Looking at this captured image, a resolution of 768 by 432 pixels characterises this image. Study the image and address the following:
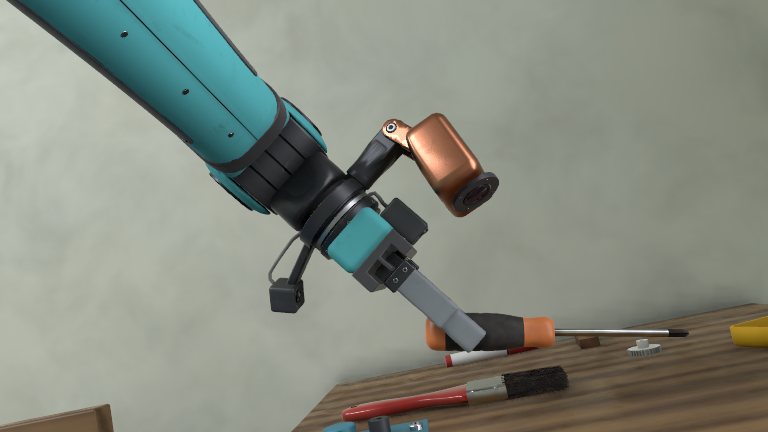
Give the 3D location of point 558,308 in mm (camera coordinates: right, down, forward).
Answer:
(259, 138, 881)

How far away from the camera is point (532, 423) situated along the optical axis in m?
0.46

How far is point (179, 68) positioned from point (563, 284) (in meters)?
0.70

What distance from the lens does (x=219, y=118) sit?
373 millimetres

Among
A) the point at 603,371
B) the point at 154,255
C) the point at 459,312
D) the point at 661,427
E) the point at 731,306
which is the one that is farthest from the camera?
the point at 154,255

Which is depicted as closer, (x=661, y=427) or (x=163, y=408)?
(x=661, y=427)

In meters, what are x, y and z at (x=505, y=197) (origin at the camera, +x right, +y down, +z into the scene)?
(0.186, -0.028, 0.906)

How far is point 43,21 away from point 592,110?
80.2 cm

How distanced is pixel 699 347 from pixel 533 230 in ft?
1.05

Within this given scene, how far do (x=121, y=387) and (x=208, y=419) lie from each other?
5.84 inches

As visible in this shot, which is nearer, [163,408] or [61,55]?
[163,408]

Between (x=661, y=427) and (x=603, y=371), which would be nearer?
(x=661, y=427)

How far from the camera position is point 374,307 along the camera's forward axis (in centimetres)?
90.4

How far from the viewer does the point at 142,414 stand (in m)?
0.92

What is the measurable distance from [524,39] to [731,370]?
0.60 meters

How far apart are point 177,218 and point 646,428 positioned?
0.76m

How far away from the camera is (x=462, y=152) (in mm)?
435

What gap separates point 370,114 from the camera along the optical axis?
938 millimetres

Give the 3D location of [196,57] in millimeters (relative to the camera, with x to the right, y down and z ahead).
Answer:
(-104, -88, 328)

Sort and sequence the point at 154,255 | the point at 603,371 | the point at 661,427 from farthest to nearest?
1. the point at 154,255
2. the point at 603,371
3. the point at 661,427

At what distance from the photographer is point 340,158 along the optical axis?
3.065 feet

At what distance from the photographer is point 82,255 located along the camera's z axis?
3.127 ft

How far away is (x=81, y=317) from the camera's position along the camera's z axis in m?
0.94
